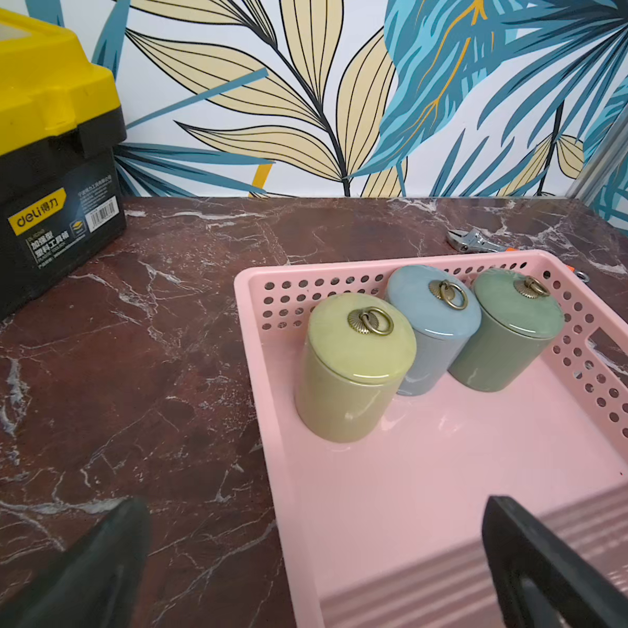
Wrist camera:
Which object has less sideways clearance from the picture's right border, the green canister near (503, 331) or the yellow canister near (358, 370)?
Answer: the green canister
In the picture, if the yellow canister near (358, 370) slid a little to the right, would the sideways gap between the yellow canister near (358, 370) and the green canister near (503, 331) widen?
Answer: no
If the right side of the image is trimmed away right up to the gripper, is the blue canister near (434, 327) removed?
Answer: yes
